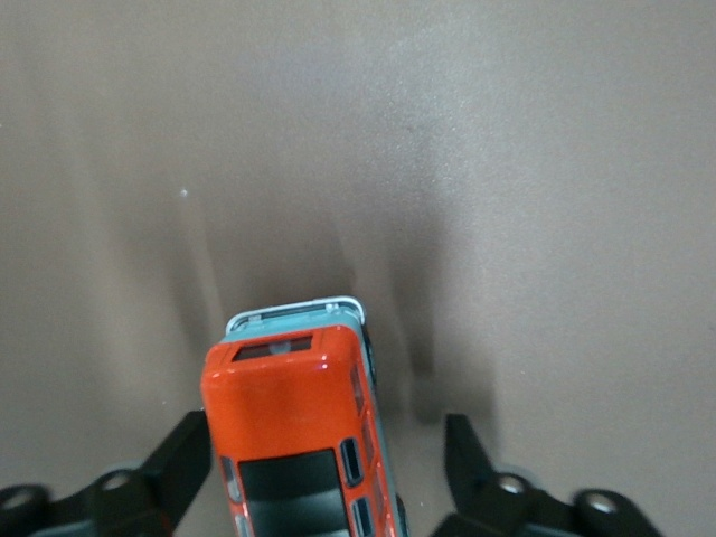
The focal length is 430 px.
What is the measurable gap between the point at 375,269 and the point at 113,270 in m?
0.102

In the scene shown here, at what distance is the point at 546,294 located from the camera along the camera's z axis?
16.3cm

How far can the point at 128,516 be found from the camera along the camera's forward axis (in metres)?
0.096

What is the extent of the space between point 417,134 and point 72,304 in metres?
0.150

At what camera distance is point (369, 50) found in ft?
0.504

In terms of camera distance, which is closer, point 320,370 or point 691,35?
point 320,370

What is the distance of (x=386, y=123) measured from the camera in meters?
0.157

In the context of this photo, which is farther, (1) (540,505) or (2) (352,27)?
(2) (352,27)

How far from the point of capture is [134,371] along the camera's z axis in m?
0.173

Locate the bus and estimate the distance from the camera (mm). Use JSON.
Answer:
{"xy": [294, 425], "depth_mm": 116}

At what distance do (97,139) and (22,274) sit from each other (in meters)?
0.062

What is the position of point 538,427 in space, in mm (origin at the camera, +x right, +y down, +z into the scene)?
(70, 62, 170)

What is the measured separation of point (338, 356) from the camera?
11.4 cm

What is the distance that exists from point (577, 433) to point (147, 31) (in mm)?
223

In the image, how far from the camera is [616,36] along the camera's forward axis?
0.492 feet

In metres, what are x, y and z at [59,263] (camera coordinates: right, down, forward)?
(-0.118, -0.003, 0.168)

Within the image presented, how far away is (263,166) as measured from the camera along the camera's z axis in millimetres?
160

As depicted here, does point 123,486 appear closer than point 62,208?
Yes
